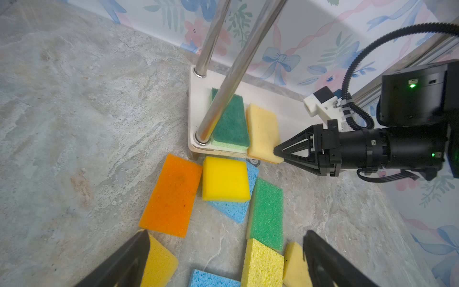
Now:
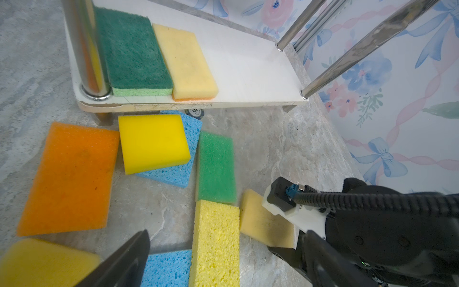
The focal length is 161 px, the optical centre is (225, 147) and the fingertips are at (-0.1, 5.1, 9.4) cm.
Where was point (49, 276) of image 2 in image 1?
[152, 262]
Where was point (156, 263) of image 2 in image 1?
[213, 283]
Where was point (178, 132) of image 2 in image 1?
[243, 175]
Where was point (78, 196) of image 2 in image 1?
[173, 208]
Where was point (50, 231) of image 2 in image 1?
[155, 229]
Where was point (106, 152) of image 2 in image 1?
[194, 180]
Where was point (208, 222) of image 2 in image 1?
[257, 261]
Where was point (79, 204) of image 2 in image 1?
[173, 214]
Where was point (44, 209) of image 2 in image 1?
[155, 212]
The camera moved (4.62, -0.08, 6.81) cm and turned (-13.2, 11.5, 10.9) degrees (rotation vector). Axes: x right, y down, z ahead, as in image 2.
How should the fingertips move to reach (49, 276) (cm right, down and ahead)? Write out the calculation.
Same point in image 1: (152, 262)
Lens distortion: small
Without the rotation = (152, 262) rotated by (13.2, -11.5, -10.9) degrees = (142, 235)
Disparity in x = 142 - 49 = 93 px
Pixels from centre = 142 - 225 = -83 px
Depth = (focal length * move right - pixels from centre * move ahead) / disparity = (161 * 4.62 - (-83) * 6.81) / 93 = (743.82 - (-565.23)) / 93 = 1309.05 / 93 = 14.1 cm
Right of the camera: about -15.5 cm
Down from the camera: about 10.6 cm
Offset = (right, down, depth) - fingertips = (-15.5, 10.6, 14.1) - (-0.1, 5.1, 9.4) = (-15.4, 5.5, 4.7) cm
Between the fingers? no
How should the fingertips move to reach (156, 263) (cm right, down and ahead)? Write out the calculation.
Same point in image 1: (213, 283)
Lens distortion: small
Without the rotation = (213, 283) rotated by (13.2, -11.5, -10.9) degrees = (204, 234)
Disparity in x = 204 - 156 = 48 px
Pixels from centre = 204 - 225 = -21 px
Depth = (focal length * move right - pixels from centre * move ahead) / disparity = (161 * 4.62 - (-21) * 6.81) / 48 = (743.82 - (-143.01)) / 48 = 886.83 / 48 = 18.5 cm
Right of the camera: about -7.9 cm
Down from the camera: about 12.5 cm
Offset = (right, down, depth) - fingertips = (-7.9, 12.5, 18.5) - (-0.1, 5.1, 9.4) = (-7.8, 7.4, 9.1) cm
Between the fingers? no
